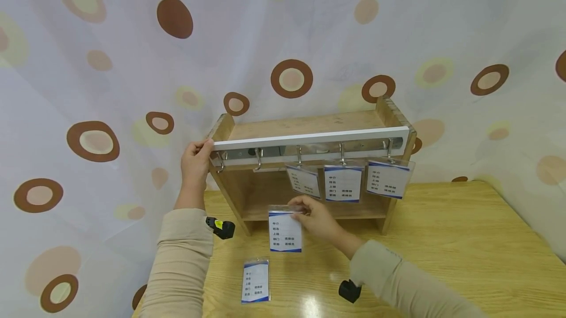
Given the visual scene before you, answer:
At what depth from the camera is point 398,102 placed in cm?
53.5

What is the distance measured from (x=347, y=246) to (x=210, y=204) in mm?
573

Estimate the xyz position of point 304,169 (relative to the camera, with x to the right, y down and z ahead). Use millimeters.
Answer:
(49, 19, 403)

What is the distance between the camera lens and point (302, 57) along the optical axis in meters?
0.495

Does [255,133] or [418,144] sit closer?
[255,133]

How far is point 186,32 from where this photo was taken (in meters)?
0.453

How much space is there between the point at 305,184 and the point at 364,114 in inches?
9.73

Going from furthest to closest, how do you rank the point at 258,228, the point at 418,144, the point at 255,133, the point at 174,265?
1. the point at 258,228
2. the point at 418,144
3. the point at 255,133
4. the point at 174,265

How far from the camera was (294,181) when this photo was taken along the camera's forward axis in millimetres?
470

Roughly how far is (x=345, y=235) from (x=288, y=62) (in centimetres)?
42.3

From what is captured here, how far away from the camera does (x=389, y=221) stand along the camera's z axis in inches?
21.44

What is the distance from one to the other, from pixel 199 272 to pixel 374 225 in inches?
19.88

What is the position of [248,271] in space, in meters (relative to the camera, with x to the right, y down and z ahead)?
(-0.078, 0.328, 0.579)

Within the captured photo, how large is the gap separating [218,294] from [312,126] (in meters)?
0.514

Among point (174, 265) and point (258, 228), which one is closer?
point (174, 265)

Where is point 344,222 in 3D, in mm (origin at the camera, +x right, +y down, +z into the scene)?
(196, 206, 647)

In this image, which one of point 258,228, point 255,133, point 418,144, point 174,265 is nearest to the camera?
point 174,265

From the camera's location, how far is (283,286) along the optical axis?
534mm

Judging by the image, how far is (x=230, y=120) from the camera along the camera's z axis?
574 millimetres

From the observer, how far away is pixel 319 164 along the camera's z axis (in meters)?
0.424

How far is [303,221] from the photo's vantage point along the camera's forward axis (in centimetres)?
41.2

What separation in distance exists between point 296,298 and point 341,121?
0.473 meters

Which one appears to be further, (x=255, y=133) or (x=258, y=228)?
(x=258, y=228)
